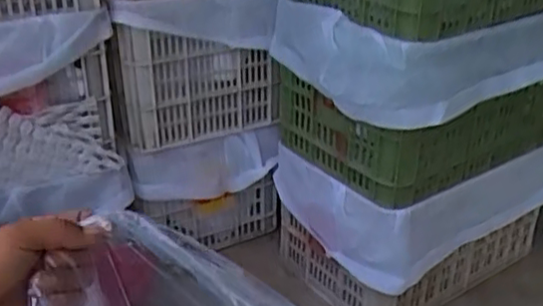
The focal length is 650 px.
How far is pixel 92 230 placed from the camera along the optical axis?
1.756 feet

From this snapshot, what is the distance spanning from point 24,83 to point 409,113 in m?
0.65

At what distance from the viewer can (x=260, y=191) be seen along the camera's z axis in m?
1.59

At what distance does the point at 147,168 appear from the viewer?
57.25 inches

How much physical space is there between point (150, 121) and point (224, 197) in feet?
0.92

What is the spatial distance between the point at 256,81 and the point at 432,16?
1.602ft

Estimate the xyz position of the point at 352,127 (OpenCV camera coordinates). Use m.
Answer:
(0.150, -0.048, 1.210)

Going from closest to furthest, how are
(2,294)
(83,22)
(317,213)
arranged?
(2,294) → (83,22) → (317,213)

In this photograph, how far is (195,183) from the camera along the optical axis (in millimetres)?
1498

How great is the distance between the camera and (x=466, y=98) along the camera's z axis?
1083mm

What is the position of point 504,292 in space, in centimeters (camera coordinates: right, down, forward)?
(51.1, 30.6, 142.4)

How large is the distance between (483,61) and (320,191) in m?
0.44

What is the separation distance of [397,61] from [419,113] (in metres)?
0.09

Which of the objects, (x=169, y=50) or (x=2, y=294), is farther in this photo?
(x=169, y=50)

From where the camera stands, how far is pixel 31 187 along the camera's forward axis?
4.318 feet

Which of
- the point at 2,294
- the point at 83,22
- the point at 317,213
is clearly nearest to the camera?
the point at 2,294

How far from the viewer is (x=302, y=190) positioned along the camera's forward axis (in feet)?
4.72

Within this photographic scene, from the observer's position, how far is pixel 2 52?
1.08 meters

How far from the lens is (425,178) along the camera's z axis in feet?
4.04

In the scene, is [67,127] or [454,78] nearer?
[454,78]

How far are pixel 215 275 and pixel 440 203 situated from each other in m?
0.76

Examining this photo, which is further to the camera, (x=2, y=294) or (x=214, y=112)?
(x=214, y=112)

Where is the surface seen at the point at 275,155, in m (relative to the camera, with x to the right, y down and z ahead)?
(0.009, 0.007, 1.511)
